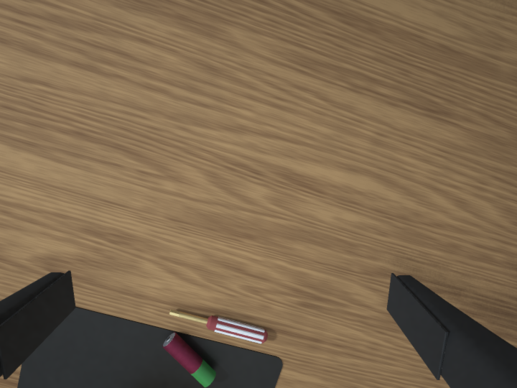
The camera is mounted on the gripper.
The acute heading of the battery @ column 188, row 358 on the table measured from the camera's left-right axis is 50°.
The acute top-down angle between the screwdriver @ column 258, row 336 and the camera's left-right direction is 18°.
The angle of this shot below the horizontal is 79°.
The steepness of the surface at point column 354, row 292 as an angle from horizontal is 0°.
